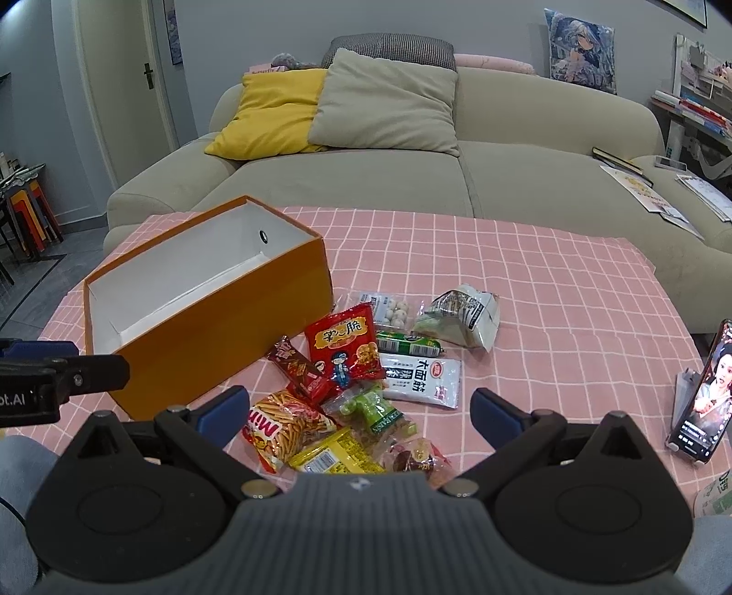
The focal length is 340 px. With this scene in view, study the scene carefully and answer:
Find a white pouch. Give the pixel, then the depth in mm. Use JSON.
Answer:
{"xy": [423, 375], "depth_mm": 357}

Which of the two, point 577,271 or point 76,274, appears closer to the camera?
point 577,271

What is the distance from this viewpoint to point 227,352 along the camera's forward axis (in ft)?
1.19

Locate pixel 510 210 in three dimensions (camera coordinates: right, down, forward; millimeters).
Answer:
(309, -206, 646)

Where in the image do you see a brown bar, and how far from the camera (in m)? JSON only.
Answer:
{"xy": [299, 369], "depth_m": 0.347}

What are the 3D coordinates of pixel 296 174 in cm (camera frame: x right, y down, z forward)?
(-17.3, -35.6, 84.4)

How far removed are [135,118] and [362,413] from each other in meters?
2.90

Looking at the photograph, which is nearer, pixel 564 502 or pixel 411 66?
pixel 564 502

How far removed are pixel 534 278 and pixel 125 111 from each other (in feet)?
9.37

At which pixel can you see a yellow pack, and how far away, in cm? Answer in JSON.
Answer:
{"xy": [336, 455], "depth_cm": 29.5}

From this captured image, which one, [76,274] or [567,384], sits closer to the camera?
[567,384]

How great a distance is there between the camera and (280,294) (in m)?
0.38

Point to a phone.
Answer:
(707, 393)

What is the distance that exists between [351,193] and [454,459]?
605 millimetres

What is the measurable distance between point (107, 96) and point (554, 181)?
2748mm

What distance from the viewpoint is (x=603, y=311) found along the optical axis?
0.41 metres

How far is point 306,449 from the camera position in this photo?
1.001ft

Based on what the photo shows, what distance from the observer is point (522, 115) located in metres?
1.01

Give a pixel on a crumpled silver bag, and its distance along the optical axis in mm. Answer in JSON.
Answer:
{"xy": [459, 315], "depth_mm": 372}

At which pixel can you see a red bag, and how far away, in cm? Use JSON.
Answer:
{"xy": [344, 349], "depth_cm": 36.3}

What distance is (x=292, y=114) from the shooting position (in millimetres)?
961

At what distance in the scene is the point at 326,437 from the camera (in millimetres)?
308

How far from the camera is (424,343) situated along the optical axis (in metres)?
0.38
